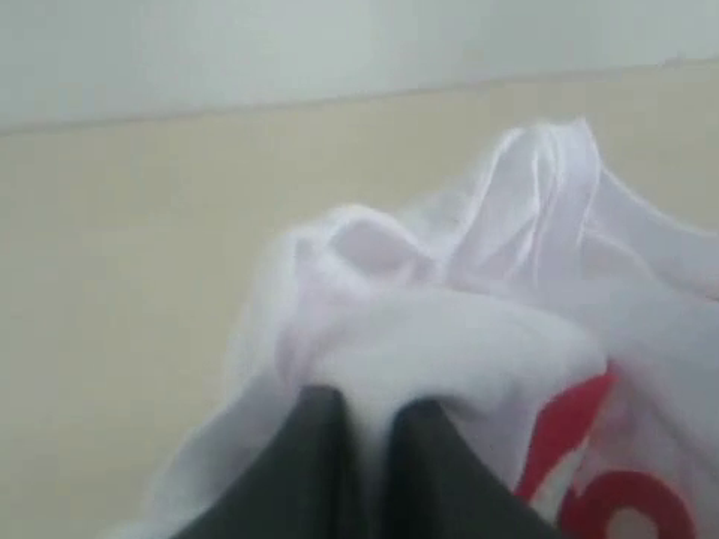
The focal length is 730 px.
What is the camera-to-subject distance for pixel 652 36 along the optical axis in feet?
1.92

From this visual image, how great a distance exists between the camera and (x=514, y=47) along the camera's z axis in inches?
22.50

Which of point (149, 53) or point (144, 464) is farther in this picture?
point (149, 53)

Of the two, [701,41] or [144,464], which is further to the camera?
[701,41]

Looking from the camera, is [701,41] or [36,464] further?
[701,41]

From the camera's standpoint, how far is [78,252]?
532mm

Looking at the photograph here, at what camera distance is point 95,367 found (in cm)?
47.5

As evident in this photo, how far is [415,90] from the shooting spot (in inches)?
23.60

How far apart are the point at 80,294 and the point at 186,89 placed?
7.00 inches

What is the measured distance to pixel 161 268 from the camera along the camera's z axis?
0.52 m

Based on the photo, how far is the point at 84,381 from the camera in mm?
469

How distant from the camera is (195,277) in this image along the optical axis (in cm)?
51.2

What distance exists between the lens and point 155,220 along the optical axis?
1.791ft

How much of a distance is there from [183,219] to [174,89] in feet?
0.35

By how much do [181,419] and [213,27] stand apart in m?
0.27

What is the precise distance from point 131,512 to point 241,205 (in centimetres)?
23.1

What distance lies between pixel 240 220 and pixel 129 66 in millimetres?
143

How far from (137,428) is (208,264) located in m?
0.13

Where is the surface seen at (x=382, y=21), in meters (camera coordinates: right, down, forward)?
(0.017, -0.180, 0.537)

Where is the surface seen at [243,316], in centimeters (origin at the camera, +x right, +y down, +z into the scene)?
(-7.7, 3.1, 49.0)

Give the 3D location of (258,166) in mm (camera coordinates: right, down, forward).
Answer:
(-78, -80, 572)
